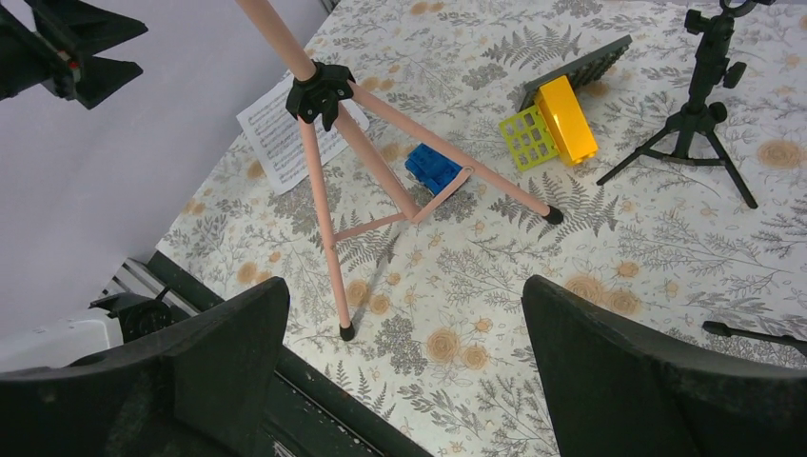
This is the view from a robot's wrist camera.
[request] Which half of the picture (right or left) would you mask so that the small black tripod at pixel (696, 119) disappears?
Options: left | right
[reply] right
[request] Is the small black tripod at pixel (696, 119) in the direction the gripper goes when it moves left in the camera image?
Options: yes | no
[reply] no
